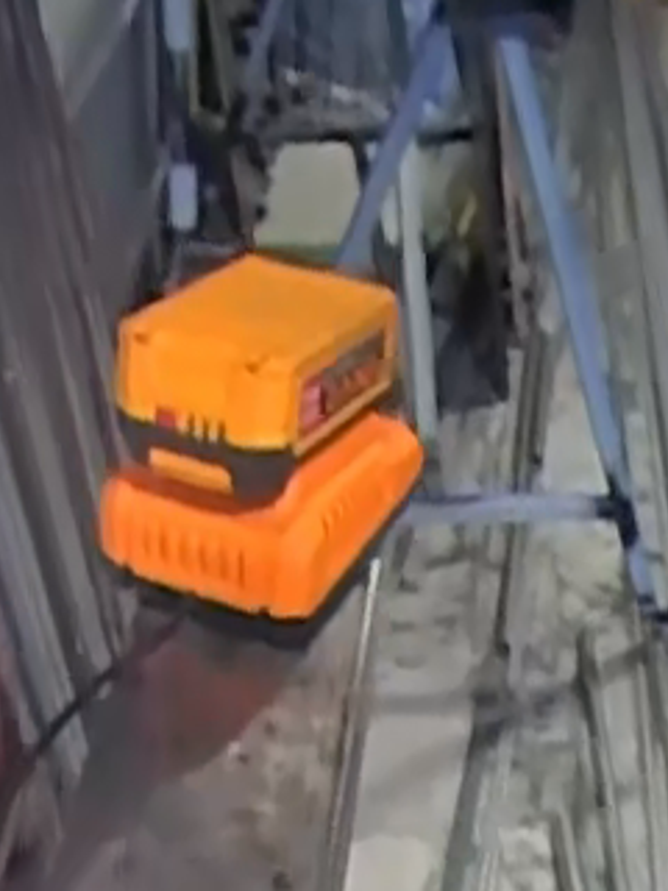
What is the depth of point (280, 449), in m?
0.613
